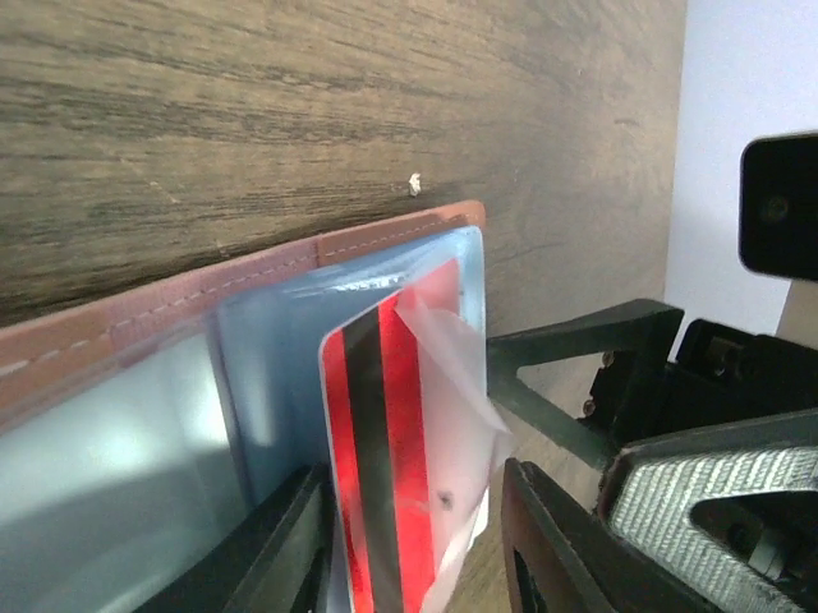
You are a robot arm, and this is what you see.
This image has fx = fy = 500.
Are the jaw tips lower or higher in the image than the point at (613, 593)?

higher

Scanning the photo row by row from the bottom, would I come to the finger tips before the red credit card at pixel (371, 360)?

yes

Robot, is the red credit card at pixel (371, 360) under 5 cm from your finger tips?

yes

